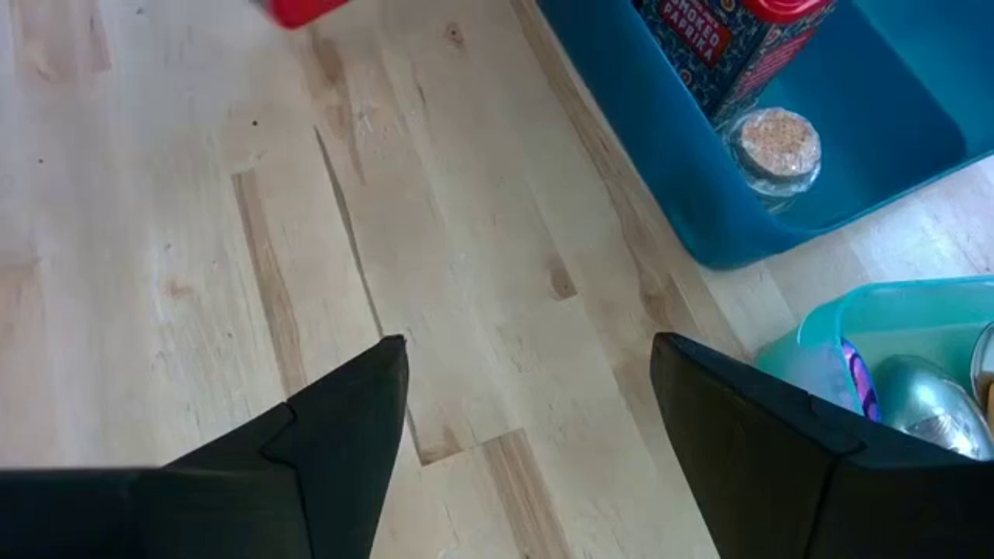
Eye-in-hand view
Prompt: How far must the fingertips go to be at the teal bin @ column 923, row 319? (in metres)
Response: About 0.200 m

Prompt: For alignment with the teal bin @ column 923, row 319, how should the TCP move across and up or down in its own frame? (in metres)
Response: Right 0.172 m and down 0.035 m

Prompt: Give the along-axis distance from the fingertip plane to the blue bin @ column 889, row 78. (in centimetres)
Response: About 19.4 cm

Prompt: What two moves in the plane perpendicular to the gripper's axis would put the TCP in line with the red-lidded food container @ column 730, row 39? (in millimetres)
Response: Right 84 mm and up 75 mm

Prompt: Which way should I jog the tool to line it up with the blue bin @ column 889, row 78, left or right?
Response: Right

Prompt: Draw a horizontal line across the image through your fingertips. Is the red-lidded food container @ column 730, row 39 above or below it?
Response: Above

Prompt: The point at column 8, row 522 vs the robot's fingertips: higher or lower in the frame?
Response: Lower

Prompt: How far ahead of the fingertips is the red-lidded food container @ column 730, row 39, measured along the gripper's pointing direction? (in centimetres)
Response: About 12.6 cm

